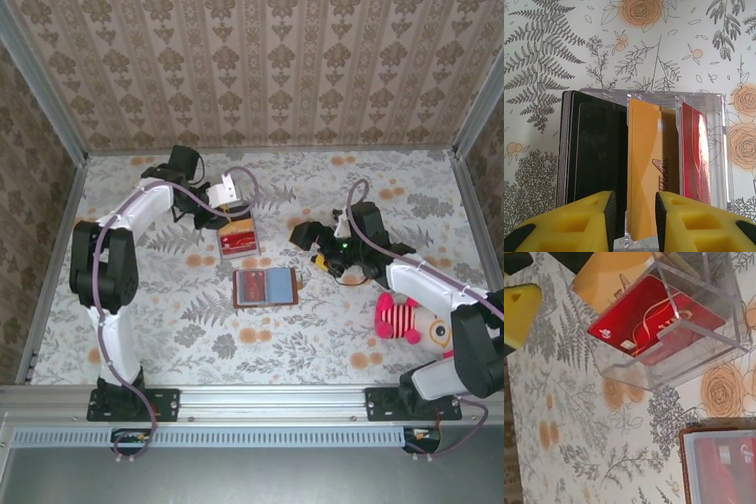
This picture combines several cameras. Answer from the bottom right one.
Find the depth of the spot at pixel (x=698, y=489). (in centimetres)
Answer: 26.5 centimetres.
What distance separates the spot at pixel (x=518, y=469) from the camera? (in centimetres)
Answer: 76.0 centimetres.
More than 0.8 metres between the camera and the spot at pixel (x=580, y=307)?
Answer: No.
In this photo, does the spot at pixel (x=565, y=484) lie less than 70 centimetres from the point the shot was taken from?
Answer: Yes.
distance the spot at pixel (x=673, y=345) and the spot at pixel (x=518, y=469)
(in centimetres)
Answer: 57.5 centimetres.
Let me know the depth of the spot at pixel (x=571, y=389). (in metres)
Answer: 0.474 metres.
